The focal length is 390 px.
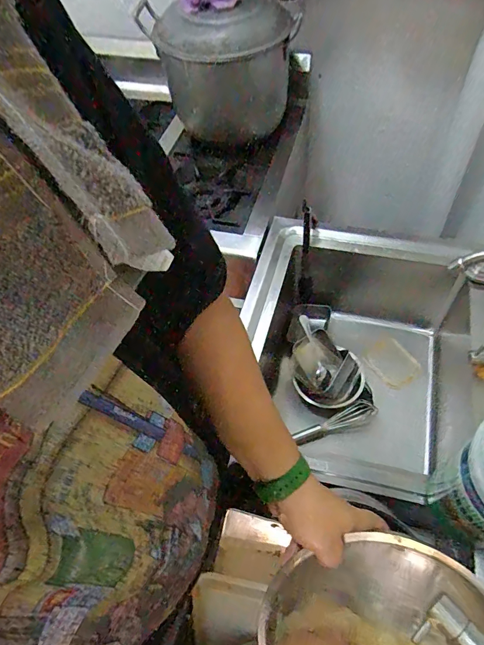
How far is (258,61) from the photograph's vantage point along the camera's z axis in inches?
36.57

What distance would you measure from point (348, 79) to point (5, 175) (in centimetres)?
132.3

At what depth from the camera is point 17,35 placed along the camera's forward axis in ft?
0.592

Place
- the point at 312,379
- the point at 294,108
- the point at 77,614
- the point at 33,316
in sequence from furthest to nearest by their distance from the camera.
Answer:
the point at 294,108, the point at 312,379, the point at 77,614, the point at 33,316

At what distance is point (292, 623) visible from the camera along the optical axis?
16.92 inches

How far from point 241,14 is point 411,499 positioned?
107.3cm

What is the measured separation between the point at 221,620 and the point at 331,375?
550mm

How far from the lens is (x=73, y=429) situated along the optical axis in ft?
0.800

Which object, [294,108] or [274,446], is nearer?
[274,446]

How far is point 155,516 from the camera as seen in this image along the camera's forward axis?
11.54 inches

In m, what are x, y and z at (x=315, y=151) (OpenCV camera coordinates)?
(0.292, -0.610, 1.507)

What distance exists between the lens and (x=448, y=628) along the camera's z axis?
306mm

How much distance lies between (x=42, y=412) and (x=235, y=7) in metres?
1.062

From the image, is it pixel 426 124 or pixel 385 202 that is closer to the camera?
pixel 426 124

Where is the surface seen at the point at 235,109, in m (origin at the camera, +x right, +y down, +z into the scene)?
(-0.002, -0.497, 1.021)

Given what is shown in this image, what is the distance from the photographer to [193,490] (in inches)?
12.55

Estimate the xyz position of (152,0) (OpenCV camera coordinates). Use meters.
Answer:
(-0.192, -0.730, 1.039)

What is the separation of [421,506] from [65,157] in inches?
25.10

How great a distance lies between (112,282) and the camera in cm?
22.0

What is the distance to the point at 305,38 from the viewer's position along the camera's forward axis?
1.272 meters

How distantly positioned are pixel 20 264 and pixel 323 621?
50.3cm

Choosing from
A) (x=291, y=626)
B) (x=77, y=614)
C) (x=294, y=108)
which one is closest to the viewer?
(x=77, y=614)

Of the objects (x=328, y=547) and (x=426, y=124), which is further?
(x=426, y=124)
